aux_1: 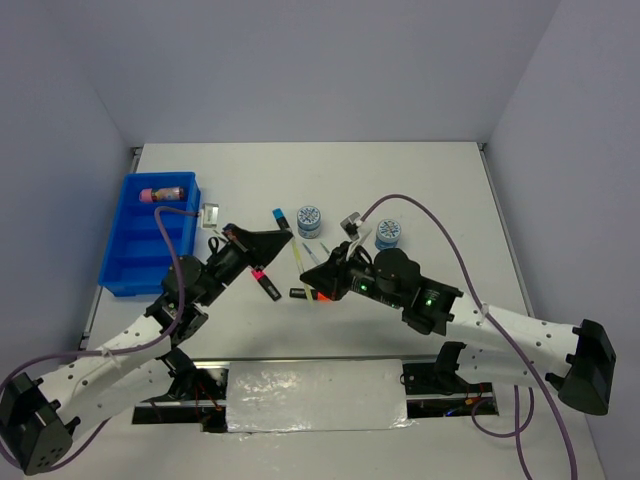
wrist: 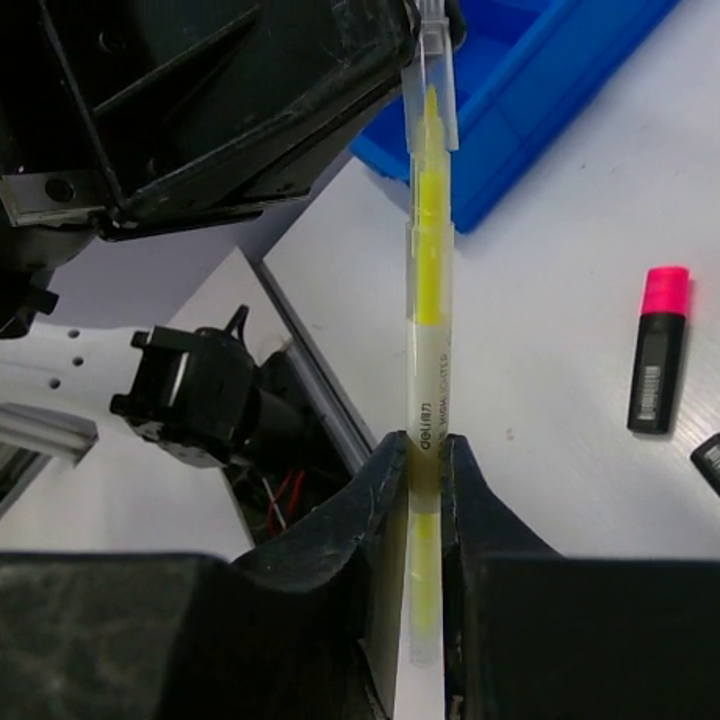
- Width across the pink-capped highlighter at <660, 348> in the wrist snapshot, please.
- 2.8 centimetres
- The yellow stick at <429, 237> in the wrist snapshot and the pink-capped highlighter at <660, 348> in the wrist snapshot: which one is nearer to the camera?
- the yellow stick
